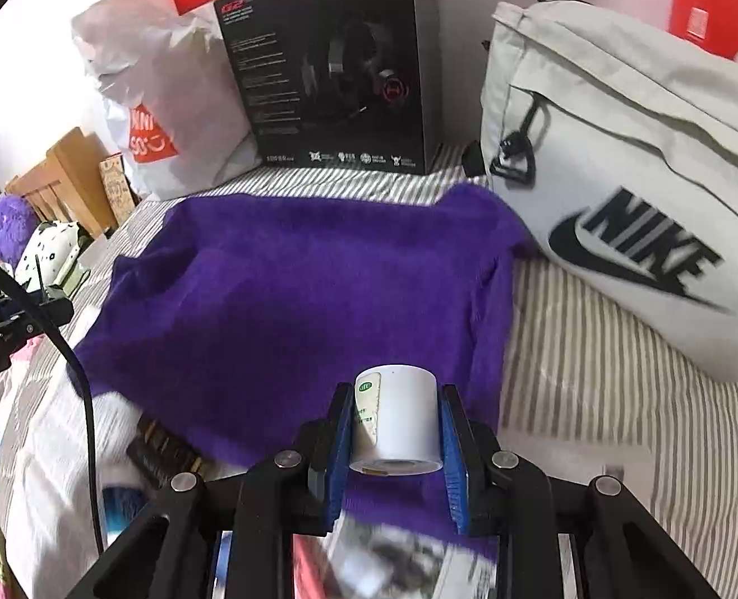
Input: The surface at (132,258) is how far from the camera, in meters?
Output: I'd say 0.277 m.
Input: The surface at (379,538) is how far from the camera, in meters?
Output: I'd say 0.157 m.
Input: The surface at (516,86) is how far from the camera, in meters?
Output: I'd say 0.187 m.
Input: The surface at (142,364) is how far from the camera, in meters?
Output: I'd say 0.245 m.
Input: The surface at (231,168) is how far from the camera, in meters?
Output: I'd say 0.397 m.
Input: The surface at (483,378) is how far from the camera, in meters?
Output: I'd say 0.172 m.
